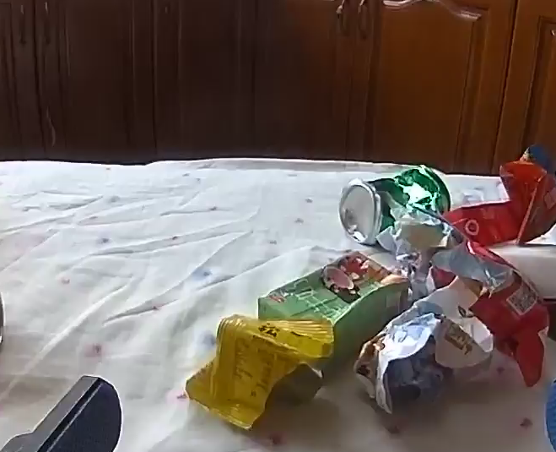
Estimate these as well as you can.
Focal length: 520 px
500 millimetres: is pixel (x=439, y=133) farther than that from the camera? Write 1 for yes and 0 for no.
1
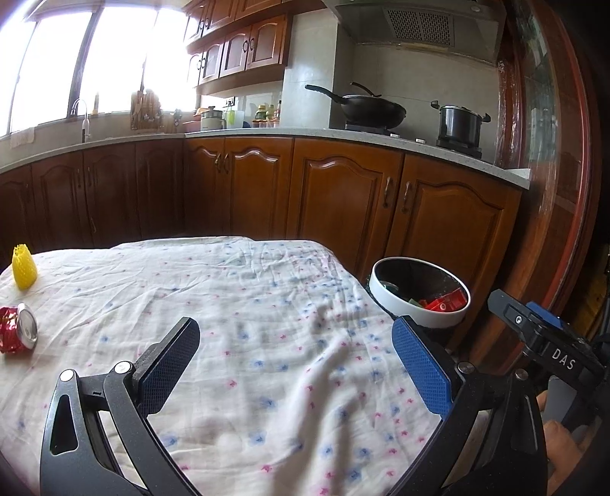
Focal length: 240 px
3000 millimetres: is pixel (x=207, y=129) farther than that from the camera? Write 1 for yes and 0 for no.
0
